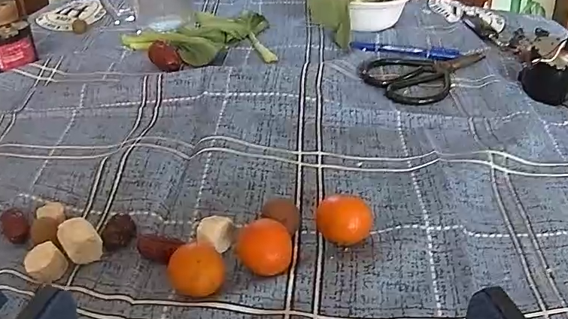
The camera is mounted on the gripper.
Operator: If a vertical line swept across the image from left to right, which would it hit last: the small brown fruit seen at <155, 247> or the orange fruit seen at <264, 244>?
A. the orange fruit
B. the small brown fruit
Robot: A.
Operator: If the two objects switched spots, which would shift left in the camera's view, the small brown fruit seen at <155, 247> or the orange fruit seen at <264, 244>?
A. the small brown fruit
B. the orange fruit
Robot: B.
